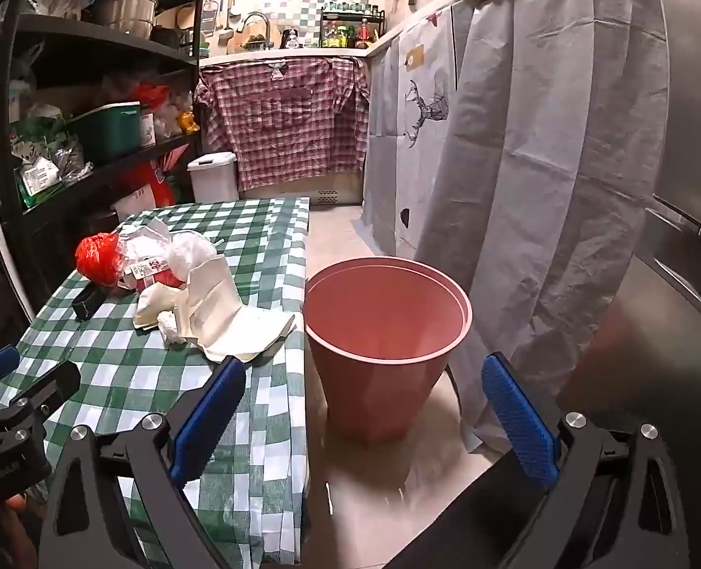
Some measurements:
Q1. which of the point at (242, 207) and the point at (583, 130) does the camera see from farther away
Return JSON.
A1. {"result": "point at (242, 207)"}

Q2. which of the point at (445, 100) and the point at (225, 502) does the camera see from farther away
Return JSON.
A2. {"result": "point at (445, 100)"}

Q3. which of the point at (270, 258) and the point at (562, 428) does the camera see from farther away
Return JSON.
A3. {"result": "point at (270, 258)"}

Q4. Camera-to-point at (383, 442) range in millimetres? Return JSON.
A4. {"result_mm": 512}

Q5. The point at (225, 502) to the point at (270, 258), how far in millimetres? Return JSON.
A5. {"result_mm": 351}

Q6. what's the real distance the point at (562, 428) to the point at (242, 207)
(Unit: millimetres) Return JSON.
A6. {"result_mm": 700}

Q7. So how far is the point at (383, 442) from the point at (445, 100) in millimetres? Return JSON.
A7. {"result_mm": 701}

